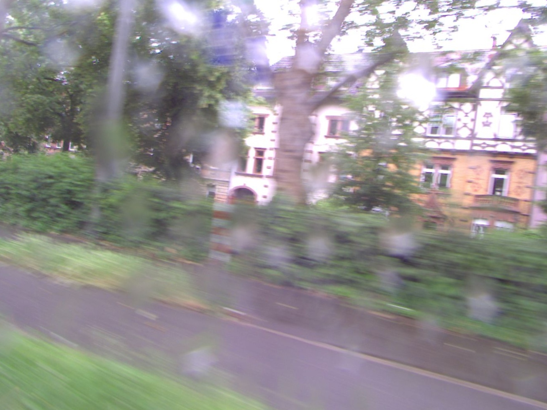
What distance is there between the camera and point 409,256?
662cm

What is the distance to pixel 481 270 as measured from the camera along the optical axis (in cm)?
555

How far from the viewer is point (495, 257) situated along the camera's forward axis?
532 cm

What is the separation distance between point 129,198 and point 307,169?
13.7 feet

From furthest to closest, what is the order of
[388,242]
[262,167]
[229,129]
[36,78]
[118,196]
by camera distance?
[262,167], [36,78], [229,129], [118,196], [388,242]

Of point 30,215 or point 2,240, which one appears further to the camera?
point 30,215

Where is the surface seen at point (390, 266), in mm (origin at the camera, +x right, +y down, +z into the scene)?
(1787, 902, 6225)

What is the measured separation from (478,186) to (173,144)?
20191mm

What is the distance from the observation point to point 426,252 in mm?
5905

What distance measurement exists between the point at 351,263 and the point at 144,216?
4876 mm

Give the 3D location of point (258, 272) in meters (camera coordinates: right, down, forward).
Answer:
(-0.27, 1.15, 7.24)

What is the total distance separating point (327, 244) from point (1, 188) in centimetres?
1044

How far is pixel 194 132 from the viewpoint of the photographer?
2181cm

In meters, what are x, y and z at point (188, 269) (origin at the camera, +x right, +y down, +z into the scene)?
(-1.57, 1.15, 7.65)

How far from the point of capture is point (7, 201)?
12.8 m

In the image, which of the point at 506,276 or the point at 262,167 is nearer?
the point at 506,276

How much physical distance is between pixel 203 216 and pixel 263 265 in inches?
75.3

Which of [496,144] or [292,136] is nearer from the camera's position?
[292,136]

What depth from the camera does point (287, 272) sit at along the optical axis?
6.66 meters

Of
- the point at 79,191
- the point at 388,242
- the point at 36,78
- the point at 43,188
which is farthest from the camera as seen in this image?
the point at 36,78

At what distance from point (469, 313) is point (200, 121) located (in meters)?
17.6

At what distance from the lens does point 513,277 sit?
530 centimetres

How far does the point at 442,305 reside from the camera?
214 inches
